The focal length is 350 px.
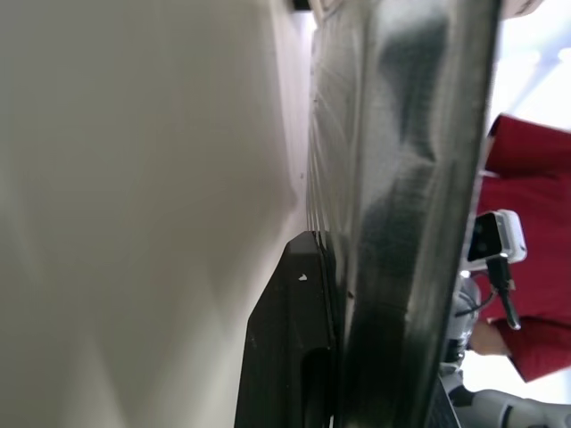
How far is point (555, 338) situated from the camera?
35.36 inches

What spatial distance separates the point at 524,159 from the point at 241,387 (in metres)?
1.06

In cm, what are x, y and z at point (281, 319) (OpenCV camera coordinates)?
(-0.1, 1.9, 6.4)

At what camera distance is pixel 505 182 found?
3.020ft

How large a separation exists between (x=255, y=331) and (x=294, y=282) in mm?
13

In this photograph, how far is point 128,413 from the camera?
9.3 cm

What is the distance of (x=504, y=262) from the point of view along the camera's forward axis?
0.30 m

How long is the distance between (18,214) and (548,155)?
1091 mm

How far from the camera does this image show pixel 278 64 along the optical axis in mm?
260

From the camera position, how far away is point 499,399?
387 mm

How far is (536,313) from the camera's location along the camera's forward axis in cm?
90.7

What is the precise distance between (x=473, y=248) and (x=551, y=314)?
0.82m

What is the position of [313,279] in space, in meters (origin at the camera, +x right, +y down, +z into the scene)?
(0.006, 0.013, 0.071)

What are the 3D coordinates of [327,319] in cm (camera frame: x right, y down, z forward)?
(0.7, 1.8, 6.2)

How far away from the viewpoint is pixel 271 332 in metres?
0.06

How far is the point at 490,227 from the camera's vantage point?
1.001ft

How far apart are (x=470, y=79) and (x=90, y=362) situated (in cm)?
9.5
